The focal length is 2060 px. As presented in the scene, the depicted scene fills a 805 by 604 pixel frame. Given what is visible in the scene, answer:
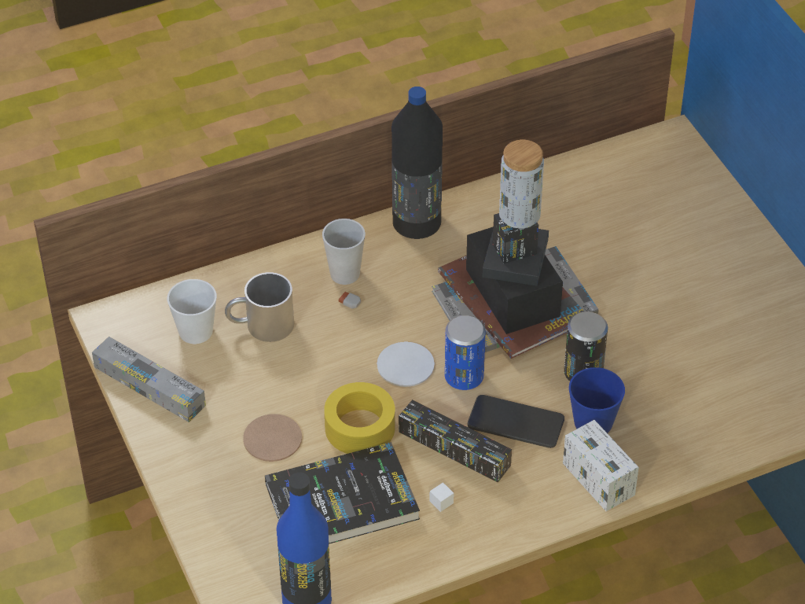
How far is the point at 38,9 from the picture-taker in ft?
16.946

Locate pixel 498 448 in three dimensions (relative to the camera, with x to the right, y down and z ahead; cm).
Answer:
(15.3, 23.5, 331.2)

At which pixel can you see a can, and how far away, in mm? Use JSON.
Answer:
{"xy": [464, 352], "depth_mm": 3376}

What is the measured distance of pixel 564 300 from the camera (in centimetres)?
355.6

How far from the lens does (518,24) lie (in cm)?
512.1

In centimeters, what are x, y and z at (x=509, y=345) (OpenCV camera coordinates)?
(18.1, 7.4, 348.8)

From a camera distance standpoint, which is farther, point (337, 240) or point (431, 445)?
point (337, 240)

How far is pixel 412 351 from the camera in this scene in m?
3.506

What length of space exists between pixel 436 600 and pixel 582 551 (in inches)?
12.14

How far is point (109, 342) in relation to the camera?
3.472m

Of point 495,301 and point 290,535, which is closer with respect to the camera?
point 290,535

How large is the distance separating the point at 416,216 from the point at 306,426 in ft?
1.542

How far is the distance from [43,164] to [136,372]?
58.33 inches

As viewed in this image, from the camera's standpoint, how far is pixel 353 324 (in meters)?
3.552

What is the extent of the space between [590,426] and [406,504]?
0.322 metres

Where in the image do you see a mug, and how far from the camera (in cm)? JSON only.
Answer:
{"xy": [266, 307], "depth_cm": 346.1}

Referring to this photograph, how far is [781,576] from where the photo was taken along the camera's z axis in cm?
400.8

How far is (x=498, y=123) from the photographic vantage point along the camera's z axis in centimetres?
385.3

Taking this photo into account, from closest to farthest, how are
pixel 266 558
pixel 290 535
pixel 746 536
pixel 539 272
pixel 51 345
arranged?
pixel 290 535 → pixel 266 558 → pixel 539 272 → pixel 746 536 → pixel 51 345
